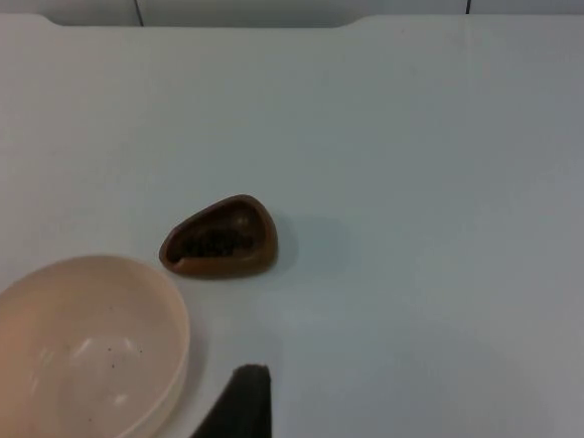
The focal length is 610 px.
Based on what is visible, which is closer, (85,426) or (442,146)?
(85,426)

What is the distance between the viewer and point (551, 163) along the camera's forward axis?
0.550 m

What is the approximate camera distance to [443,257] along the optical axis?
0.487 meters

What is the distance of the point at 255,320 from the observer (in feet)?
1.507

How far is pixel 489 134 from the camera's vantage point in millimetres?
583

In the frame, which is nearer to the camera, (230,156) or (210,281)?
(210,281)

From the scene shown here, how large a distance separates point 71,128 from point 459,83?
1.311ft

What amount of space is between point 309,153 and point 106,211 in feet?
0.634

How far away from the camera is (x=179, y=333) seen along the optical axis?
425mm

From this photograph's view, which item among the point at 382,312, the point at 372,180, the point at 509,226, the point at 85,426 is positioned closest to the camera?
the point at 85,426

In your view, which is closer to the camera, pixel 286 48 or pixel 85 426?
pixel 85 426

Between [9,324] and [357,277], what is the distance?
25.3 cm

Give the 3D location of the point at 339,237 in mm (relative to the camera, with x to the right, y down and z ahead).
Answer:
(40, 15, 510)

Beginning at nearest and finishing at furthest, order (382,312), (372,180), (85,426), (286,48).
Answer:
(85,426) → (382,312) → (372,180) → (286,48)

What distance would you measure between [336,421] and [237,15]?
1.770ft

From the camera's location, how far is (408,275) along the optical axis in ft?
1.566

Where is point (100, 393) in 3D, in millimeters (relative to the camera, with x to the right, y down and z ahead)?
(-132, 120, 423)

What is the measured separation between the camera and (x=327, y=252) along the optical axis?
50.0 centimetres

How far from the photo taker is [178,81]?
2.230 ft

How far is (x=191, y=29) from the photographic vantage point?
751 mm

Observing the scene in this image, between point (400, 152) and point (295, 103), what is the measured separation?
129mm

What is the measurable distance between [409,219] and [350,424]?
0.190 meters

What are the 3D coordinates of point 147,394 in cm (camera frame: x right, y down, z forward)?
(-9.9, 12.0, 42.0)
